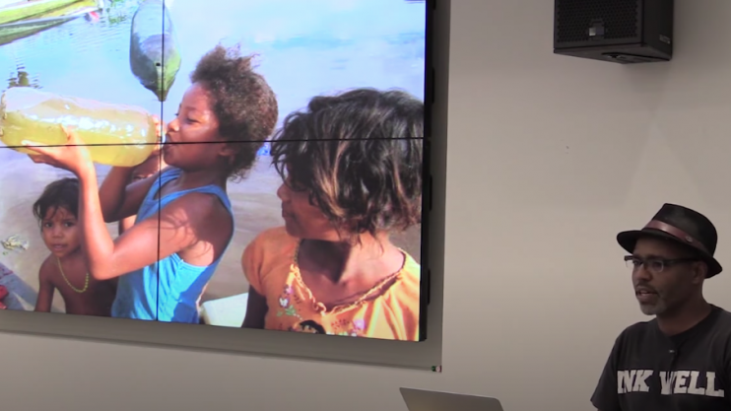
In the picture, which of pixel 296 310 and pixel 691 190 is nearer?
pixel 691 190

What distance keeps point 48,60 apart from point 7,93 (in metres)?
0.29

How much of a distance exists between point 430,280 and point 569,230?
66 centimetres

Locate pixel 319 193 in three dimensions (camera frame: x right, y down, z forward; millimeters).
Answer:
(-197, -51, 3980)

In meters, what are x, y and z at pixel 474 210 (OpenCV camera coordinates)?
(0.44, 0.02, 3.72)

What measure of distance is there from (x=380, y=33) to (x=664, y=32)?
1184 millimetres

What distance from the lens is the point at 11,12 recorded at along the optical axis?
4698 millimetres

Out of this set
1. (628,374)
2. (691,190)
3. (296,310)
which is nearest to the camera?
(628,374)

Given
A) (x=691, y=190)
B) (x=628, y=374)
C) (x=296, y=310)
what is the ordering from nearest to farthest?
(x=628, y=374)
(x=691, y=190)
(x=296, y=310)

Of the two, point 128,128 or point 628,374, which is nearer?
point 628,374

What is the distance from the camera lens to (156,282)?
4.31m

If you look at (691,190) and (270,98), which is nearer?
(691,190)

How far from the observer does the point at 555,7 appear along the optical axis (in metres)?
3.18

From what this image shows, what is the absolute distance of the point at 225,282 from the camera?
417 centimetres

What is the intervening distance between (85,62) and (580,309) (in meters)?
2.63

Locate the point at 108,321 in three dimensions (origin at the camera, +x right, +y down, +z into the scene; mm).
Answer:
(-1280, 580, 4604)

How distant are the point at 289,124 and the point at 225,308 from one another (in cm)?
88

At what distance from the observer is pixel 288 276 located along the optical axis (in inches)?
159

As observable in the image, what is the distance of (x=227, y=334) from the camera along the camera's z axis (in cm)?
431

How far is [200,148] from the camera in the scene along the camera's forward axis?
4.23 metres

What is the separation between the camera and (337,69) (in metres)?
3.96

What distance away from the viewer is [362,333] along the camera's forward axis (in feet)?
12.8

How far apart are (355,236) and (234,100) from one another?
2.78 feet
